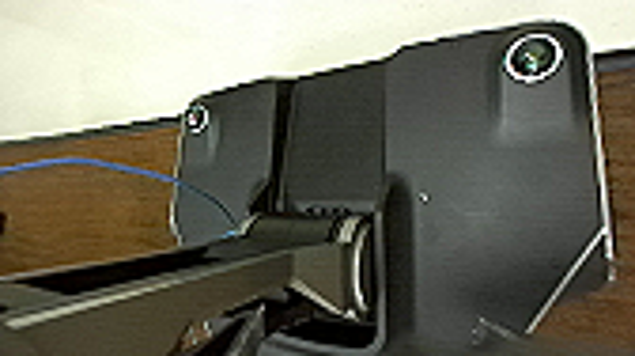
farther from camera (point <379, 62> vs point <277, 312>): point <379, 62>
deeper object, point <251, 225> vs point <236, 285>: point <251, 225>
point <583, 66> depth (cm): 37.0
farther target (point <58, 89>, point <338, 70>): point <58, 89>
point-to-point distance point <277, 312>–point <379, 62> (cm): 39.6
